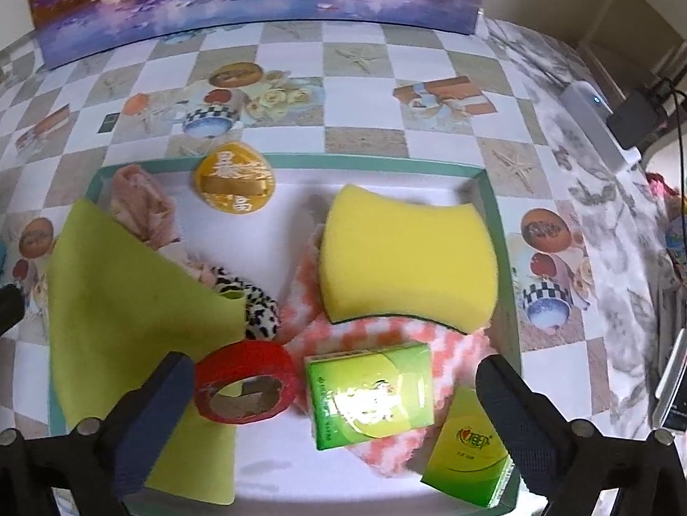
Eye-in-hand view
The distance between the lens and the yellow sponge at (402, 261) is 16.7 centimeters.
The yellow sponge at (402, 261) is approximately 6.3 centimeters in width.
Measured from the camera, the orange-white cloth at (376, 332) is 18.0 centimeters away.
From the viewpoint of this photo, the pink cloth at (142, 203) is 15.7 centimeters away.
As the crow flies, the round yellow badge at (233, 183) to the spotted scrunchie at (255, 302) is 7.6 centimeters.
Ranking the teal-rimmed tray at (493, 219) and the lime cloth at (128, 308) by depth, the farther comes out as the teal-rimmed tray.
